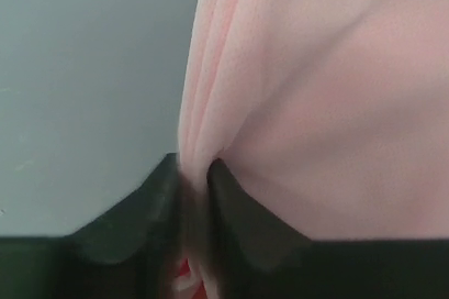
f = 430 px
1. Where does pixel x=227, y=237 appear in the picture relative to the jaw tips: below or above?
below
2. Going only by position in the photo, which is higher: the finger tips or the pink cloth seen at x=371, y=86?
the pink cloth seen at x=371, y=86
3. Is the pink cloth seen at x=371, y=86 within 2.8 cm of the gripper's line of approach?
no
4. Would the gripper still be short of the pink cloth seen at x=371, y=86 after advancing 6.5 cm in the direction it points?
no
